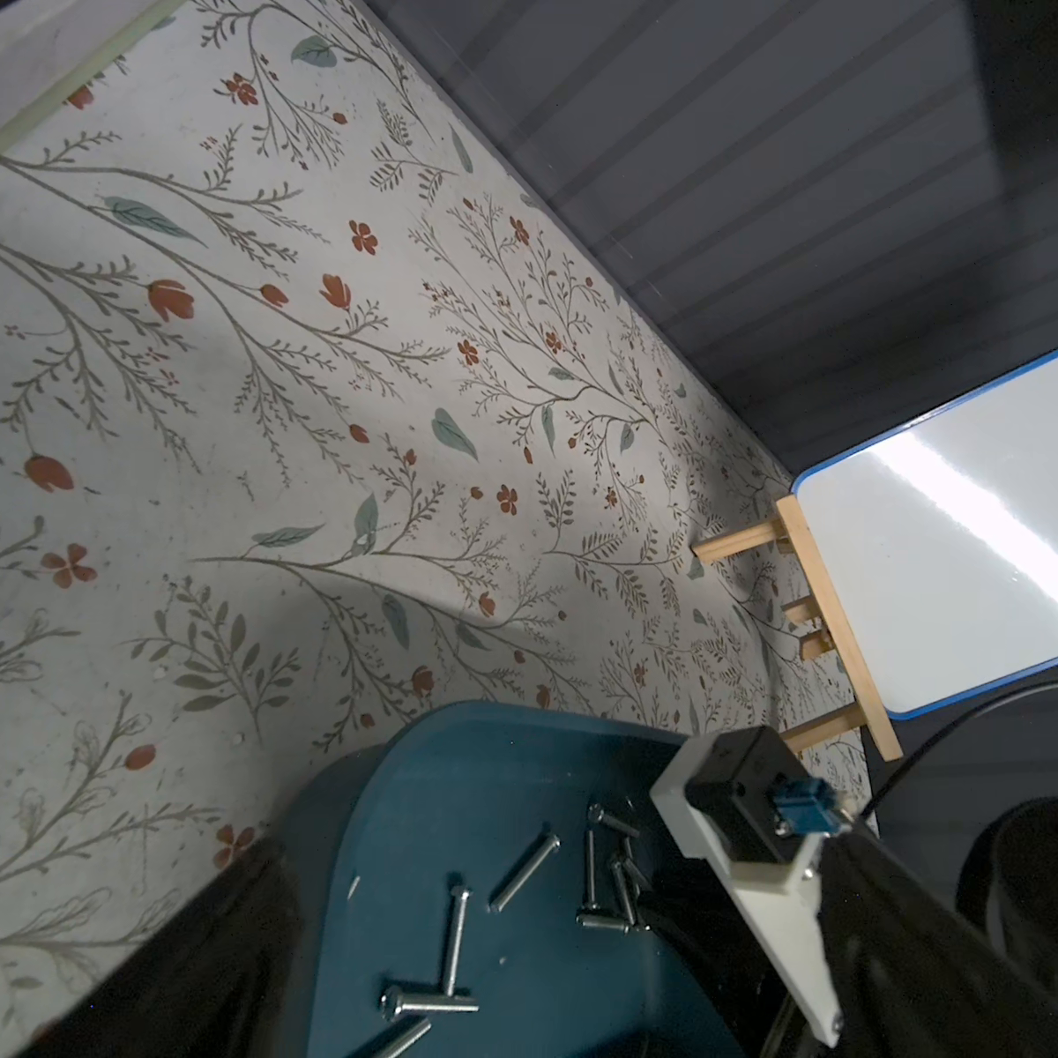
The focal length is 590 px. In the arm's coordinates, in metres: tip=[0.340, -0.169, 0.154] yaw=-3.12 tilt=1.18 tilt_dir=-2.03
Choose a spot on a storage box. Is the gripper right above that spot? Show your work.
Storage box: at (439, 807)
Where the gripper would land: (209, 867)
Error right in the picture ~ 0.080 m
Error up in the picture ~ 0.020 m
Picture right, in the arm's axes = (cos(yaw), sin(yaw)) = (cos(-3.12), sin(-3.12)) = (-1.000, -0.022)
Picture up, in the arm's axes = (-sin(yaw), cos(yaw)) = (0.022, -1.000)
Move = error right * picture right + error up * picture up = 0.080 * (-1.000, -0.022) + 0.020 * (0.022, -1.000) = (-0.080, -0.022) m
New position = tip + move = (0.340, -0.169) + (-0.080, -0.022) = (0.260, -0.191) m
Length of the move = sqrt((-0.080)**2 + (-0.022)**2) = 0.083 m
Lined up (within 0.02 m)? 0.083 >= 0.02, so no
